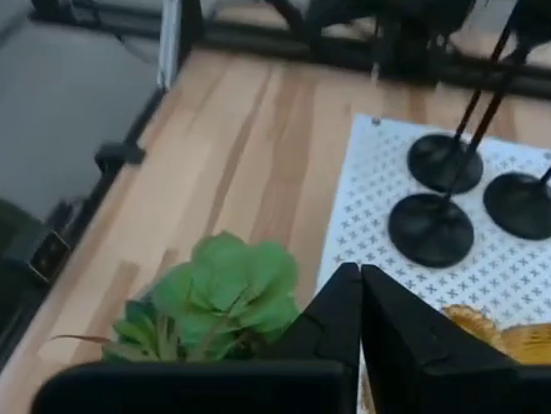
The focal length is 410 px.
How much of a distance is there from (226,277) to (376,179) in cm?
16.0

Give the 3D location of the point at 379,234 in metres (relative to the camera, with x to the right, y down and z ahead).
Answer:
(0.083, 0.022, 0.317)

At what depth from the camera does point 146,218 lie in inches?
19.19

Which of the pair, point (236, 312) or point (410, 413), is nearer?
point (410, 413)

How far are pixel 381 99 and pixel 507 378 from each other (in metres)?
0.641

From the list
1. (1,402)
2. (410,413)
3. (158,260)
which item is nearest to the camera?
(410,413)

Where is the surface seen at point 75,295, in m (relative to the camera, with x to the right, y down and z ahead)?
(-0.199, 0.089, 0.430)

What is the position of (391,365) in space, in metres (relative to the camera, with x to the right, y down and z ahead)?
(0.021, 0.028, 0.070)

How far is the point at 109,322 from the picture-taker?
414mm

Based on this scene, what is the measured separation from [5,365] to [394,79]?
0.625m

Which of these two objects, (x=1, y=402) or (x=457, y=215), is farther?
(x=1, y=402)

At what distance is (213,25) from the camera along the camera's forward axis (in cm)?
74.7

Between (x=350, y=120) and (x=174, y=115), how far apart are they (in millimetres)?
255

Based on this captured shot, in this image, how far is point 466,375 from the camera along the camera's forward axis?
4.2 centimetres

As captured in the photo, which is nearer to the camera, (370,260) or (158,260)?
(370,260)

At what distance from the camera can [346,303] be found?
78mm

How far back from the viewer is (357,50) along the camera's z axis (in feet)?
2.192

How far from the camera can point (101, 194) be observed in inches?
20.01

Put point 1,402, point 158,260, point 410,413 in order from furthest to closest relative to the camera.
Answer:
point 158,260 > point 1,402 > point 410,413

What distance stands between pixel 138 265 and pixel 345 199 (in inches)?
9.58

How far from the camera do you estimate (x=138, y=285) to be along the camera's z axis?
43.6 cm

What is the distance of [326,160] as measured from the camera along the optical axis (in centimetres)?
54.6

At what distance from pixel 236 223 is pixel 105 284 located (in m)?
0.150
